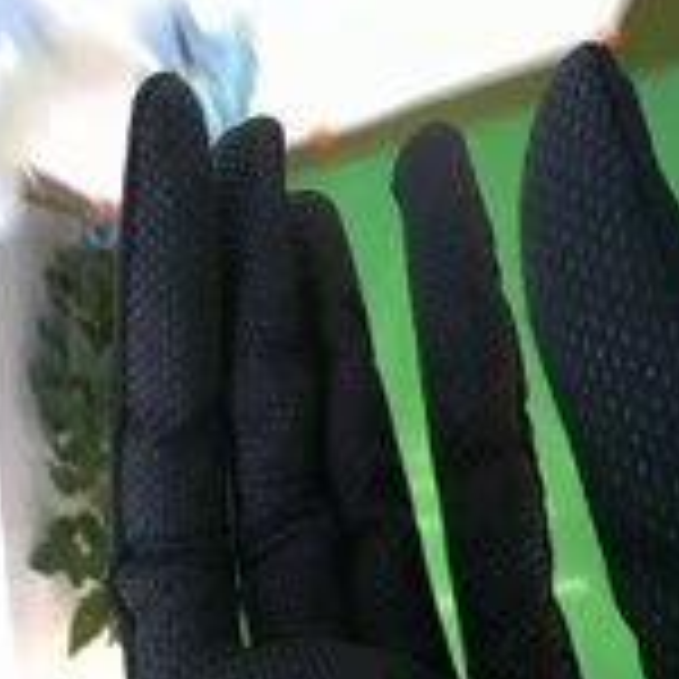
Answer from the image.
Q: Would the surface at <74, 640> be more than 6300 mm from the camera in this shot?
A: No.
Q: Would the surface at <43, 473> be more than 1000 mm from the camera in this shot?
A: Yes.
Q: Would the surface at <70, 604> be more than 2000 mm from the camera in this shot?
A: Yes.
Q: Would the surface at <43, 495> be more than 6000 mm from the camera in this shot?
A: No.
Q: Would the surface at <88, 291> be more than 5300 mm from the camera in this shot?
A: No.
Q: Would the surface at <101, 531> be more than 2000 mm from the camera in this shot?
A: Yes.
